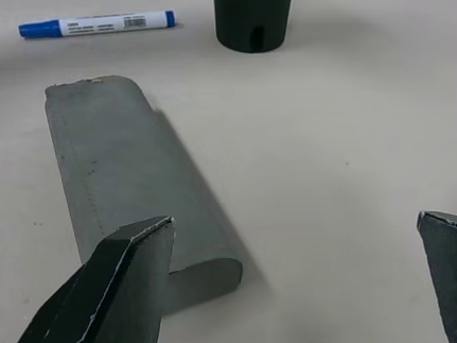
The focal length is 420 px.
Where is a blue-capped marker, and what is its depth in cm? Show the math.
Location: (108, 23)
Edges: (19, 31), (174, 18)
Size in pixels = √((174 - 19)² + (31 - 18)²) = 156 px
Real size ≈ 12.7 cm
Distance = focal length × real size / size in pixels = 420 × 12.7 / 156 = 34.2 cm
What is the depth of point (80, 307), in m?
0.07
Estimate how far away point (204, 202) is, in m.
0.18
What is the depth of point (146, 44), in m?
0.34
